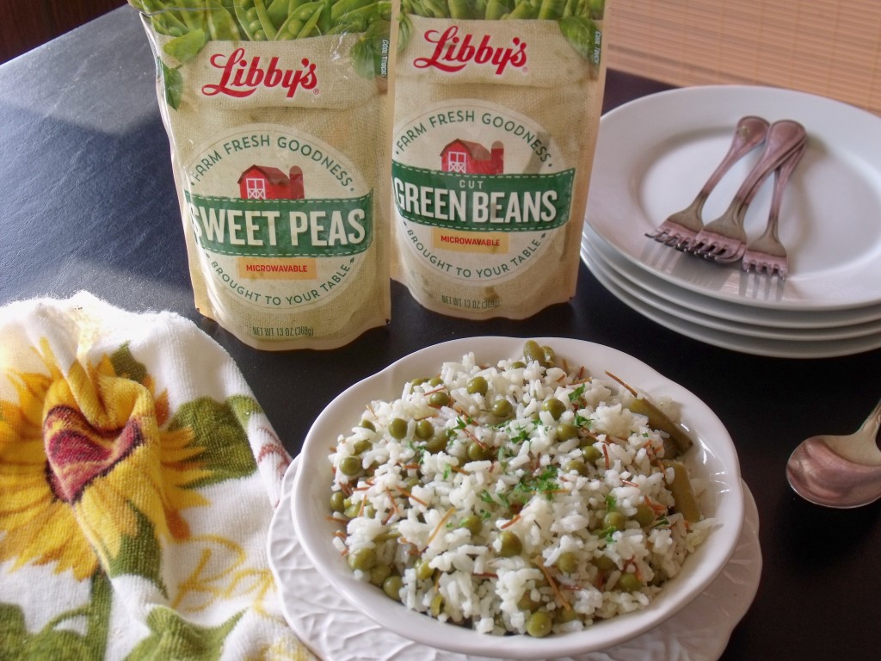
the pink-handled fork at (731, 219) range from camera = 1028 millimeters.
